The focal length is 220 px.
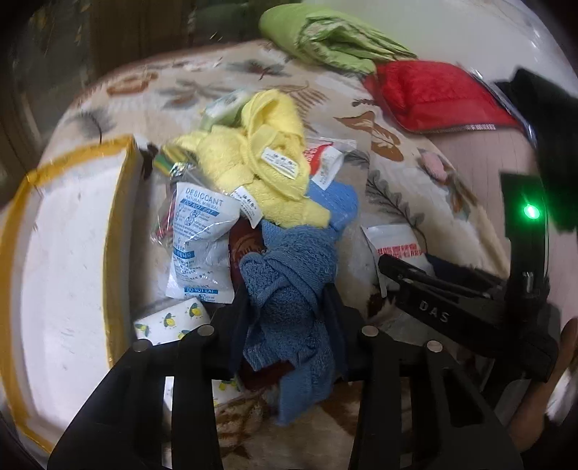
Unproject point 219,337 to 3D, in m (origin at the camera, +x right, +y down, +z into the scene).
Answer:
(-0.026, 0.038, 0.076)

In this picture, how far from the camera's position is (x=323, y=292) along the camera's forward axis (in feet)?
0.385

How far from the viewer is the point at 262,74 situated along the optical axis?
0.391m

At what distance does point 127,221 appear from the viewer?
144 mm

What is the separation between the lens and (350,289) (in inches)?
7.33

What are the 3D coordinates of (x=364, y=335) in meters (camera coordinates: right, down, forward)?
(0.029, 0.036, 0.073)

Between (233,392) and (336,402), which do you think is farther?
(336,402)

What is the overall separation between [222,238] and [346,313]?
98mm

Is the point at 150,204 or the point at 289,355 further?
the point at 150,204

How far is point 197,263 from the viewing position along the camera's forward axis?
13.6 cm

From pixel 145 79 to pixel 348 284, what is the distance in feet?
1.753

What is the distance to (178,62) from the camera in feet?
1.286

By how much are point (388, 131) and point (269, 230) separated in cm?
35.1

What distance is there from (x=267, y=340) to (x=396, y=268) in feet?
0.395

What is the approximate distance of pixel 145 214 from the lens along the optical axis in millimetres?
183

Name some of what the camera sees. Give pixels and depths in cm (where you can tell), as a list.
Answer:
- green cloth (325, 36)
- red padded bag (434, 94): 28.6 cm
- yellow towel (260, 159): 17.0 cm
- white desiccant packet (199, 246): 13.5 cm
- lemon-print pack (170, 322): 12.4 cm
- dark blue towel (289, 289): 11.7 cm

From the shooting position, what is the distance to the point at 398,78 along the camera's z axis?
12.91 inches
